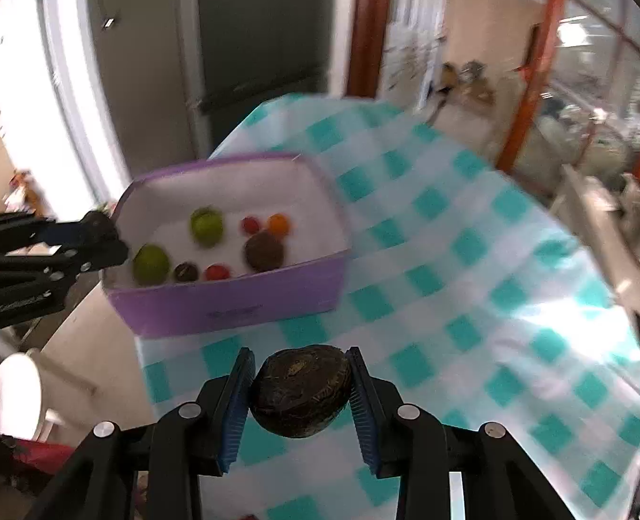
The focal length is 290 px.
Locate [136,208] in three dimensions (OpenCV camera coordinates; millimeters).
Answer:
(-311, -96, 426)

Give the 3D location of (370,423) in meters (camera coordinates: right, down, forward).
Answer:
(0.015, 0.045, 0.071)

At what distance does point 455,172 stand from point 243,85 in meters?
0.654

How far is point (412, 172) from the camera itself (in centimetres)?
55.4

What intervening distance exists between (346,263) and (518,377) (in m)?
0.323

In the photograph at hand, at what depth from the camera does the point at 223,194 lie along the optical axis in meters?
0.503

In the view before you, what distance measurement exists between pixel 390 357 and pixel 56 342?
1.514m

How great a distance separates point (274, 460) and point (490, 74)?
240.14 inches

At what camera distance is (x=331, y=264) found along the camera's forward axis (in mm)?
335

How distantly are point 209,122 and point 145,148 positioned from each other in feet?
1.347

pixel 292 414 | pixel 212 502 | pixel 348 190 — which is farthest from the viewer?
pixel 348 190

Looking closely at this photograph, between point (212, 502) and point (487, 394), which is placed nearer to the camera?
point (212, 502)

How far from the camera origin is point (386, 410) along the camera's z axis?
2.97 inches

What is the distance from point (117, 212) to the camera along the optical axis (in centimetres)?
36.8

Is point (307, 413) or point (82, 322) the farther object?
point (82, 322)

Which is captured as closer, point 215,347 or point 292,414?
point 292,414

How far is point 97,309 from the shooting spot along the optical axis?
110.7 centimetres

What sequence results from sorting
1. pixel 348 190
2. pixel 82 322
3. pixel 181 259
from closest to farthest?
pixel 181 259
pixel 348 190
pixel 82 322

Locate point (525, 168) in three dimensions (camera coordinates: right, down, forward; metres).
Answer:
(1.028, -0.476, 1.145)

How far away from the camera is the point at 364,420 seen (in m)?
0.078

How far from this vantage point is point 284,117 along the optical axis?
0.487 m

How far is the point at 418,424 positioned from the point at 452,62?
237.75 inches

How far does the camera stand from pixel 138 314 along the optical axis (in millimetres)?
307
